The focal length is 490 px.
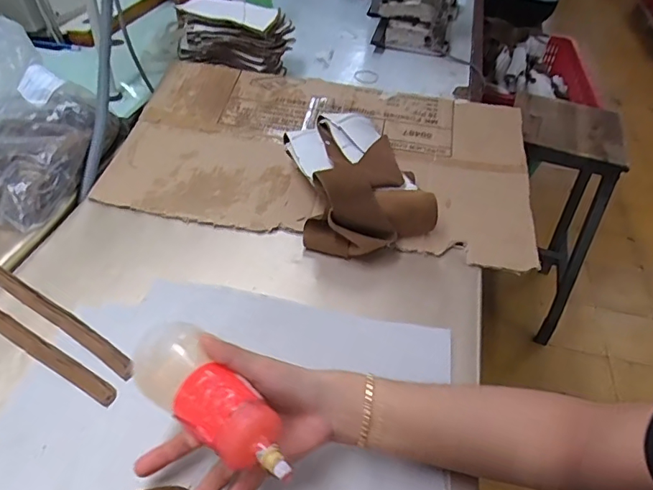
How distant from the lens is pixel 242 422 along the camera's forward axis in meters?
0.340

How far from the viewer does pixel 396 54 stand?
1.010 metres

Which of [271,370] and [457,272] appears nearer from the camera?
[271,370]

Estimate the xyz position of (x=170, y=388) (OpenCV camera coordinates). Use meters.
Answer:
(-0.117, 0.108, 0.375)

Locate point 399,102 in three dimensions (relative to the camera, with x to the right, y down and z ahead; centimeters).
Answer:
(12.2, -23.6, 81.5)

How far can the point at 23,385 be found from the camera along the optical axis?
46.6cm

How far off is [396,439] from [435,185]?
0.383 meters

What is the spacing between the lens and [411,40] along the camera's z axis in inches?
40.56

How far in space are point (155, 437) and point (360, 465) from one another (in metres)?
0.179

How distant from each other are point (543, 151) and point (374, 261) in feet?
2.281

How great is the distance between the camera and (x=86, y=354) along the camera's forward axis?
0.492 m

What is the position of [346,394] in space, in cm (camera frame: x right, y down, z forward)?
(1.7, 12.1, 40.0)

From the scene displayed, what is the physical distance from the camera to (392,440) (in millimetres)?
395

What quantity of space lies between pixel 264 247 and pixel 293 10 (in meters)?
0.754

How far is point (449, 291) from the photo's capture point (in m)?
0.584

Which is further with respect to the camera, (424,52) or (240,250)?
(424,52)

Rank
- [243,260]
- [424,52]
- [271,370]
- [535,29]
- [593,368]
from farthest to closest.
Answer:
[535,29] > [593,368] > [424,52] > [243,260] > [271,370]

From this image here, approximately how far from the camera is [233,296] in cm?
55.1

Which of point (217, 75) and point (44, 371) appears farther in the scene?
point (217, 75)

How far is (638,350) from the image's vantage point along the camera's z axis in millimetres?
1450

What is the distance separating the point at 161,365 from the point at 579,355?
4.411 ft

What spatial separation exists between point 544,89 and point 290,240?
1.127 meters

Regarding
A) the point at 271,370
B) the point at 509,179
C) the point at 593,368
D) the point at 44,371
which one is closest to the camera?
the point at 271,370
